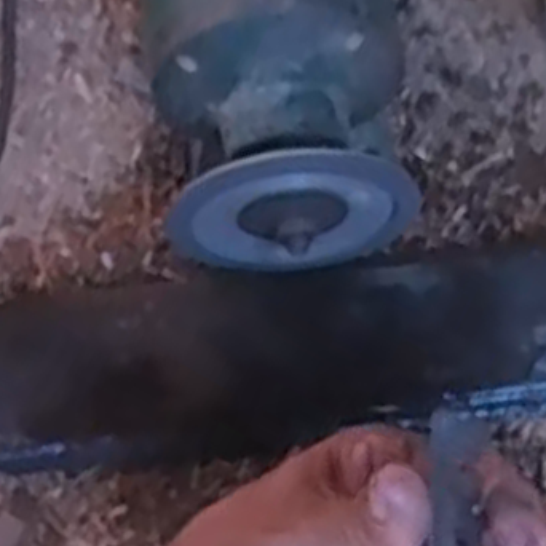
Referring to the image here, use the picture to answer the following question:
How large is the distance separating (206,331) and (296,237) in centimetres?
11.8

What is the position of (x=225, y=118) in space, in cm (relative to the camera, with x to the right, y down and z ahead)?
(-2.3, -7.5, 59.8)

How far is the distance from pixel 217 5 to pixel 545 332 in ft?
0.81

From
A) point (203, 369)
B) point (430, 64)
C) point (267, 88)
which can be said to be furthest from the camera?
point (430, 64)

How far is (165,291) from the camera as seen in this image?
2.237ft

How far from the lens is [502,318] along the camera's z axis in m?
0.65

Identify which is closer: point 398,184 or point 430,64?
point 398,184

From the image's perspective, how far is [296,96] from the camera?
1.910 ft

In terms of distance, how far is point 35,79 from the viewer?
0.77 metres

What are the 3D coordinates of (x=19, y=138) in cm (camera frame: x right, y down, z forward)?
(-15.6, -8.2, 75.8)

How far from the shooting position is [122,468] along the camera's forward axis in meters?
0.66

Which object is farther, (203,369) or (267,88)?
(203,369)

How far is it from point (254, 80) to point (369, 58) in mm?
59

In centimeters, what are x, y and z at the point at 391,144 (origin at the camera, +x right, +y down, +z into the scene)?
(7.3, -7.8, 74.1)

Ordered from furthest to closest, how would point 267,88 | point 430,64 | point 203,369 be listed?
point 430,64 > point 203,369 > point 267,88

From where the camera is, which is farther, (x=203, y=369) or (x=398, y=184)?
(x=203, y=369)

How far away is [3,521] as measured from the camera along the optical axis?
672 mm

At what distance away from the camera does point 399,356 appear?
648mm

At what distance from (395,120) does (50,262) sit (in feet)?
0.74

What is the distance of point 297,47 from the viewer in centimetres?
57.1

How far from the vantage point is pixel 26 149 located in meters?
0.76

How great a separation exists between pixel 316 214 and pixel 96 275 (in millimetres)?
176

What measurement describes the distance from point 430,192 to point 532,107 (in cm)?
9.3
